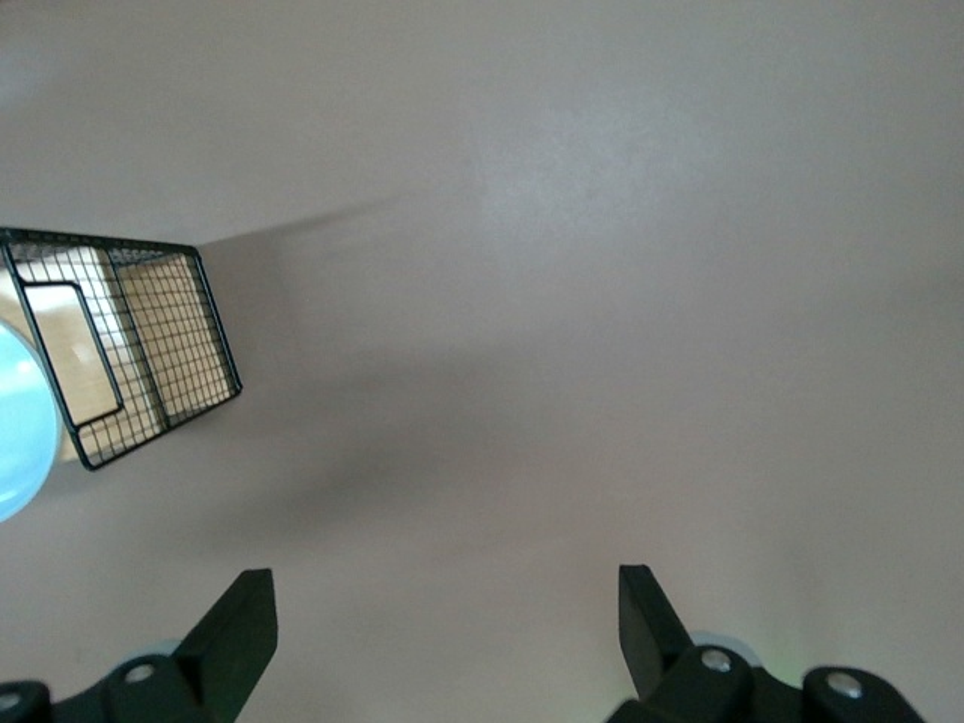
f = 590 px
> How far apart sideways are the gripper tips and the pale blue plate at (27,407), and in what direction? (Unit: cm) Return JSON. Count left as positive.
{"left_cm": 33.9}
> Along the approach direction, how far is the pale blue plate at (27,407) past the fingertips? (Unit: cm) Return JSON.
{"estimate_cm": 28.4}
